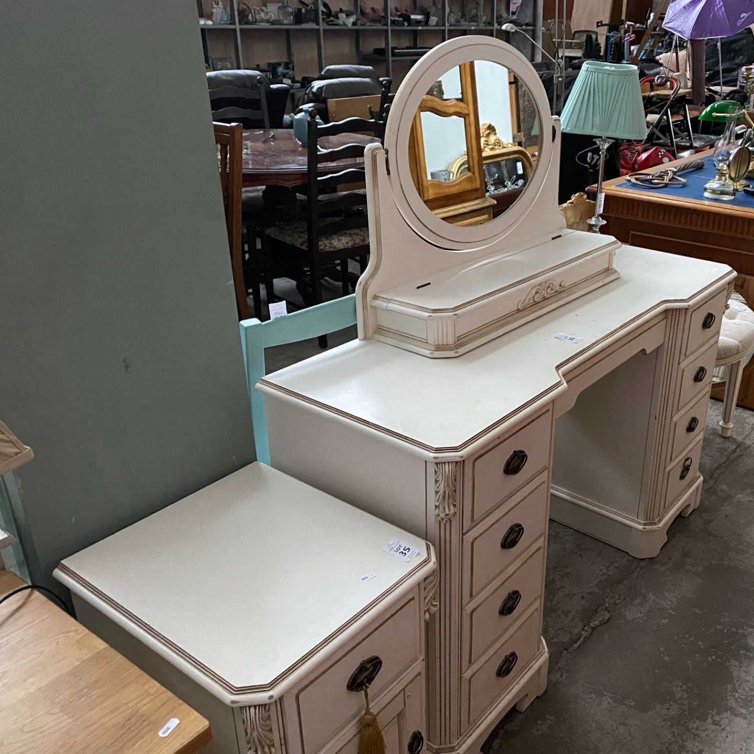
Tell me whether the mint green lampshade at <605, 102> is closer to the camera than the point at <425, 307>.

no

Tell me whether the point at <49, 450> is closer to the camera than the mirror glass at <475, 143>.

yes

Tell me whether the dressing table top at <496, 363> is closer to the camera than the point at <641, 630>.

yes

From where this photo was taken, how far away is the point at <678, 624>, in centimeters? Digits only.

326.2

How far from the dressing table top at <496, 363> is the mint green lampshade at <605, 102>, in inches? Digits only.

49.7

